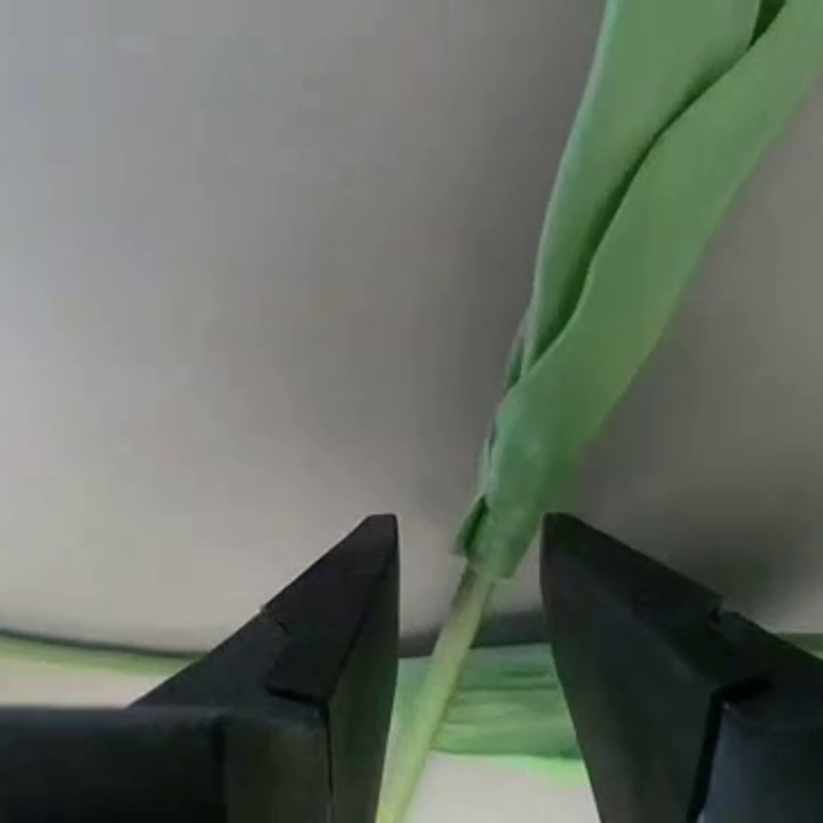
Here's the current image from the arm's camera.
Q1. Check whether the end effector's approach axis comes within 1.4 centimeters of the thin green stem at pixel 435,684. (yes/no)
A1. no

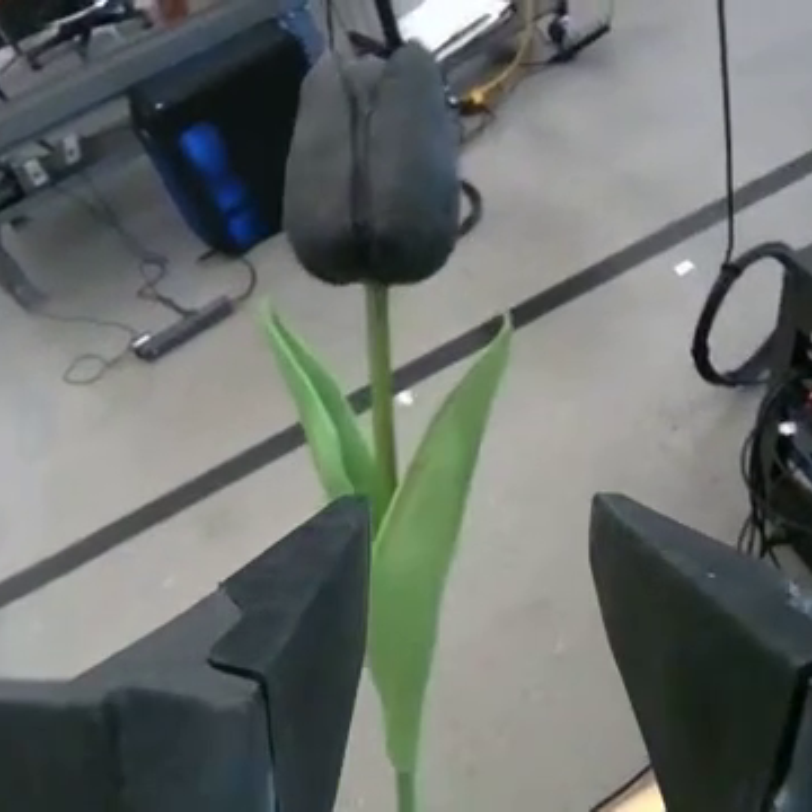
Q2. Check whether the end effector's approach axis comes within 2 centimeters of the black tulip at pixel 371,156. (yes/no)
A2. no

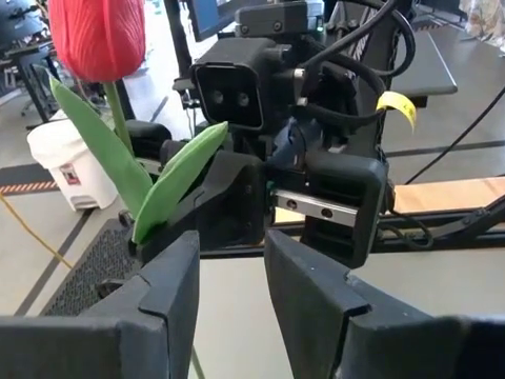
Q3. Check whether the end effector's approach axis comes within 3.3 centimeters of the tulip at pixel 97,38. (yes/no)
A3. no

